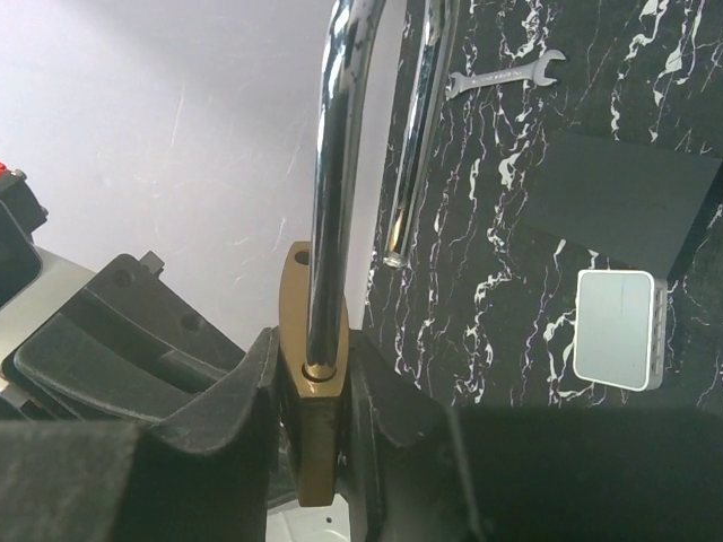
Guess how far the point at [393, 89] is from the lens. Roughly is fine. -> ~79 centimetres
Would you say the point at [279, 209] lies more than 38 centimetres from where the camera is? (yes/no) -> yes
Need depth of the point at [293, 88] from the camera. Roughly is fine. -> ~77 centimetres
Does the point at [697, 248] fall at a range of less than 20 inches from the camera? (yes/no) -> yes
